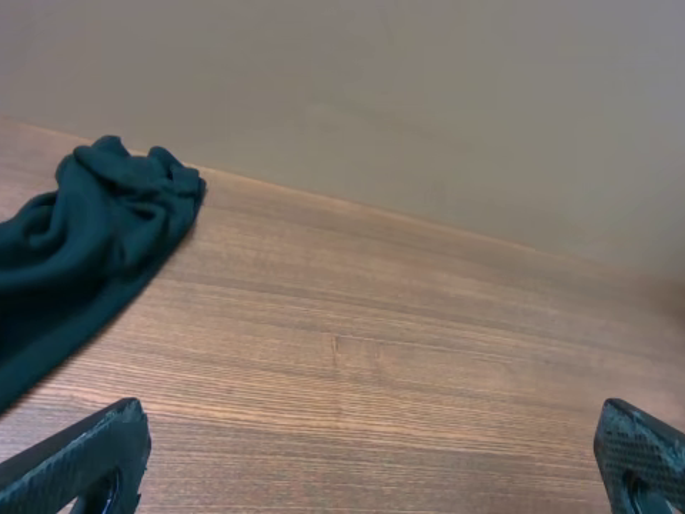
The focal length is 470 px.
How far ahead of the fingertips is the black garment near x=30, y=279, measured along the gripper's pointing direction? 172 mm
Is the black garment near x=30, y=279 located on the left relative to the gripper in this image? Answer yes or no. yes
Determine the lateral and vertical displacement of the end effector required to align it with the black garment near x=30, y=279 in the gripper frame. 209 mm to the left, then 61 mm down
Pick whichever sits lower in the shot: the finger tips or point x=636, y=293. the finger tips
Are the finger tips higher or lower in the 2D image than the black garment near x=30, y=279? lower
